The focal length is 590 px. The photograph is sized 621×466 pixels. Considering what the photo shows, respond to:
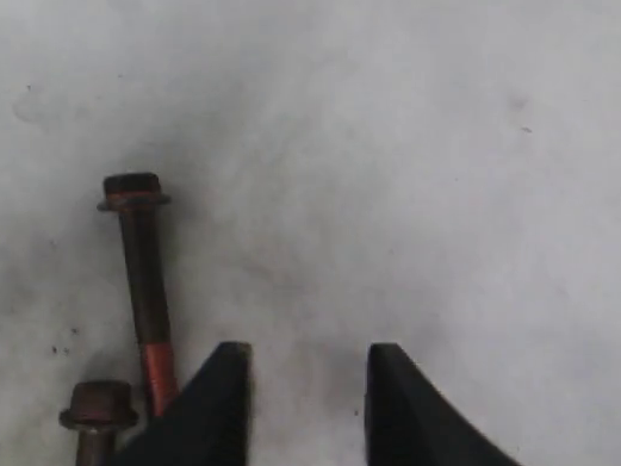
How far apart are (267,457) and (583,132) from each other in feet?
0.582

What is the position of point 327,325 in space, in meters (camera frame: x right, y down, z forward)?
(0.006, 0.031, 0.200)

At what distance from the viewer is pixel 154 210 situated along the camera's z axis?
179 millimetres

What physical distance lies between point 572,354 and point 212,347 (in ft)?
0.449

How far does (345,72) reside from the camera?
0.215 m

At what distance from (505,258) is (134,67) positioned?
0.492 feet

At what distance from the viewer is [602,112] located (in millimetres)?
250

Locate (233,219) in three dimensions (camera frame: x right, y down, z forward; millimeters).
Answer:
(-26, -4, 195)

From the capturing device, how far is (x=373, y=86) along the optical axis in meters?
0.218

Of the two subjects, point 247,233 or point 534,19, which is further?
point 534,19

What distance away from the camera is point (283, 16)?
21.1cm

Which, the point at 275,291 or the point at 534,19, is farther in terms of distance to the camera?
the point at 534,19

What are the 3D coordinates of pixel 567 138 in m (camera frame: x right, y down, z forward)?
(0.104, -0.038, 0.242)

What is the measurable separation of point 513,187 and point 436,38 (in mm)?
65

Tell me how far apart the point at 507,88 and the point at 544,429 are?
130 mm

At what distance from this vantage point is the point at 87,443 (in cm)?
16.2

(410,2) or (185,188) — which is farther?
(410,2)

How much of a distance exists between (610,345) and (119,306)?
0.184 m

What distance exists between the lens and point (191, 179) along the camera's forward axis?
0.192 m

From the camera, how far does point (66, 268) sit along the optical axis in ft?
0.580

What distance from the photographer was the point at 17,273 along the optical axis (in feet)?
0.565
